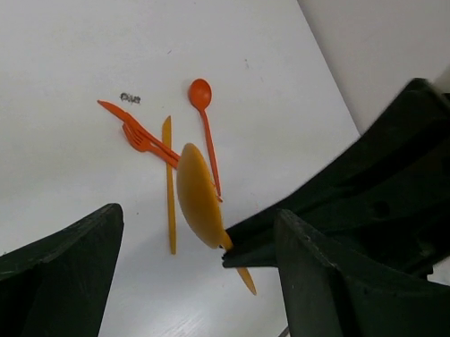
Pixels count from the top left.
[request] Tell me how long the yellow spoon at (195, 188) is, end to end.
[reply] About 4 centimeters.
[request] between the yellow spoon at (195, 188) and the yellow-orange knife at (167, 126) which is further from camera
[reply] The yellow-orange knife.
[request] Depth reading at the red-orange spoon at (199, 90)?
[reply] About 52 centimeters.
